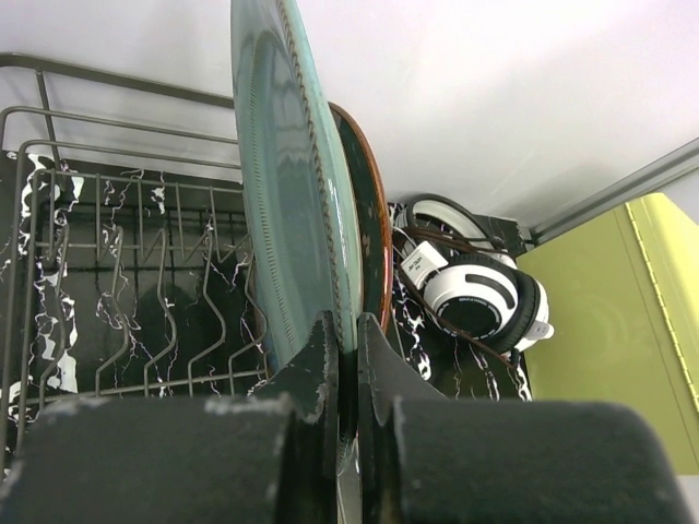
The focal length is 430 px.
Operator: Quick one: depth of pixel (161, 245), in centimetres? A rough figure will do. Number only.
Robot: 37
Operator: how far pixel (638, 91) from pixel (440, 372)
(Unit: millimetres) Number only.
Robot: 344
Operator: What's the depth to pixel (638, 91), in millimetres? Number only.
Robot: 410
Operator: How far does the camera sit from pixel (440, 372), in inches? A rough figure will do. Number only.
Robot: 19
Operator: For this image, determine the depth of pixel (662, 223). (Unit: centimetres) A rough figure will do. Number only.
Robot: 44
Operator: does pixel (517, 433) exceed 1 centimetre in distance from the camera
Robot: Yes
